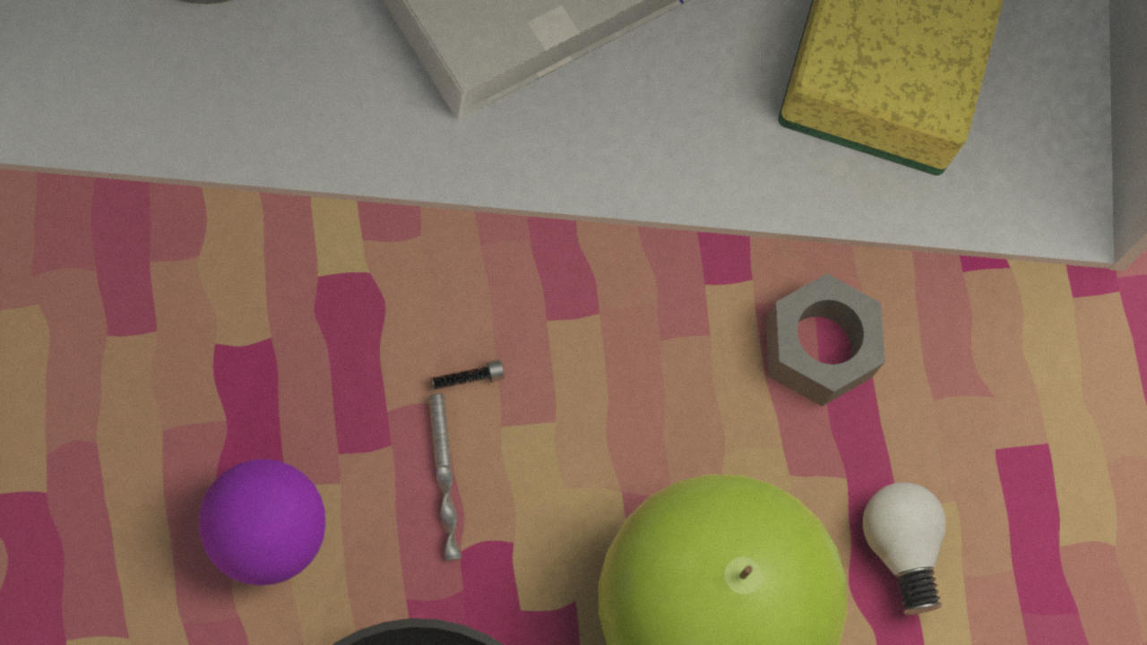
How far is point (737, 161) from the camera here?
2.790ft

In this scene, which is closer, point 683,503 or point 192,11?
point 683,503

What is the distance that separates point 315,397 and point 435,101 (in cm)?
12.0

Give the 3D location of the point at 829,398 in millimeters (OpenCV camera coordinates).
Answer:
(92, 27, 820)

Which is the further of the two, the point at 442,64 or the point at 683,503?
the point at 442,64

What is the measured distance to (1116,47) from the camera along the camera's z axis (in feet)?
2.869

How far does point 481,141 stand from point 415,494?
0.134m

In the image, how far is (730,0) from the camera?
87.0 centimetres

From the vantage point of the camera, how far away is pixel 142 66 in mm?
836

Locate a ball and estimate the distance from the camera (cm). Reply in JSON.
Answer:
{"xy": [262, 521], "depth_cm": 75.3}

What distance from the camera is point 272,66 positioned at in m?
0.841

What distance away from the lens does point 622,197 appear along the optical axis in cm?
84.1

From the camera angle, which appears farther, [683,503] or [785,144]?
[785,144]

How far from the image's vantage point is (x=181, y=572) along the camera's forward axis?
787 mm

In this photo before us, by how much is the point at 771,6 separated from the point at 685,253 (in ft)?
0.343

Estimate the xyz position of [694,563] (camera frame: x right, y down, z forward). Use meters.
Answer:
(0.039, 0.077, 0.731)

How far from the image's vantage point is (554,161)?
0.842 meters

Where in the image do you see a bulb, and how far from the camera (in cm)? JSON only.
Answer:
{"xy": [908, 540], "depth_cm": 79.2}

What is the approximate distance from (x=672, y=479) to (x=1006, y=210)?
16.6 centimetres
